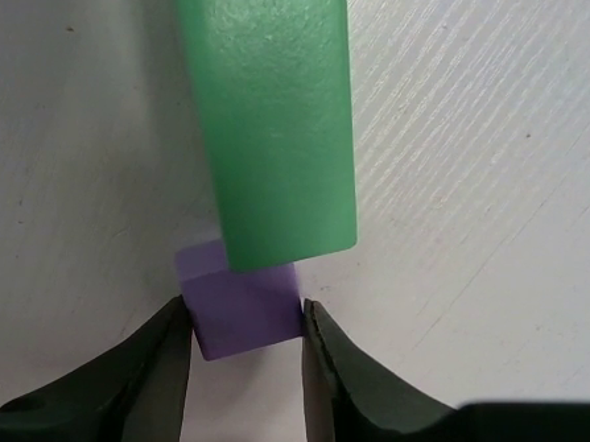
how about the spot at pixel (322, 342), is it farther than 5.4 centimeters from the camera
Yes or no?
yes

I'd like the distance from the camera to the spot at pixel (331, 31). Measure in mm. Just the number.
93

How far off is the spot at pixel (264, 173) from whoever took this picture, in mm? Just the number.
101

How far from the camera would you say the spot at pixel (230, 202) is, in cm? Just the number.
10.2

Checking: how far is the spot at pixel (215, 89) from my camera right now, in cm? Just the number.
9.2

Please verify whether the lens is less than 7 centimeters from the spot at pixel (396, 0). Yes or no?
no

